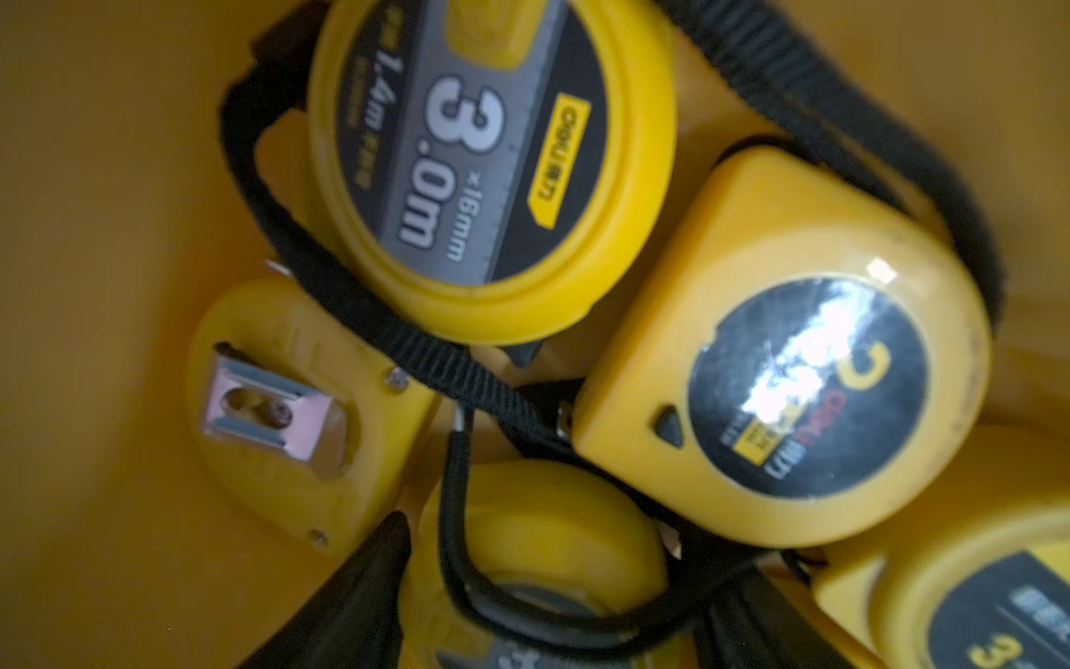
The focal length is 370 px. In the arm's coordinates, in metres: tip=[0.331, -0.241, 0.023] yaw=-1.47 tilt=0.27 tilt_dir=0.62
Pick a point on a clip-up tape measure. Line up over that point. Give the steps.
Clip-up tape measure: at (492, 115)
Going straight down, the gripper lands at: (541, 535)
Gap right in the picture ≈ -0.003 m
Gap up in the picture ≈ 0.086 m
Picture right, in the arm's axes = (cos(yaw), sin(yaw)) = (cos(-1.47), sin(-1.47)) = (0.101, -0.995)
Picture up, in the arm's axes = (-sin(yaw), cos(yaw)) = (0.995, 0.101)
Move = gap right · picture right + gap up · picture up = -0.003 · (0.101, -0.995) + 0.086 · (0.995, 0.101) = (0.085, 0.012) m
New position = tip + move = (0.331, -0.241) + (0.085, 0.012) = (0.416, -0.229) m
Distance to move = √(0.085² + 0.012²) = 0.086 m
Lined up before the move (within 0.02 m)? 0.086 ≥ 0.02, so no
